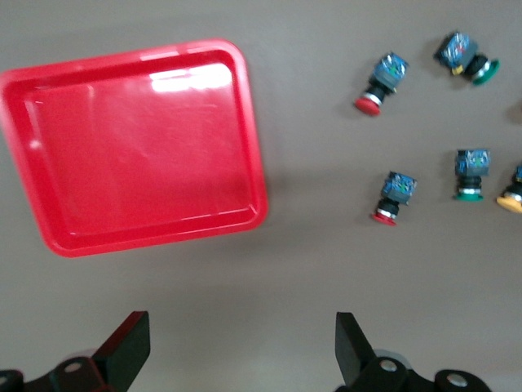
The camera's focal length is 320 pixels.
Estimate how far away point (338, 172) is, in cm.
48.2
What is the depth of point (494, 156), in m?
0.489
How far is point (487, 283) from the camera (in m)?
0.543
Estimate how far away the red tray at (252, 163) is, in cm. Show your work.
True span ≈ 33.0 cm
Opposite edges: (16, 168), (256, 130)
Span in pixels = √((256 - 16)² + (168 - 130)²) = 243 px
Depth = focal length × true span / span in pixels = 320 × 33.0 / 243 = 43.5 cm
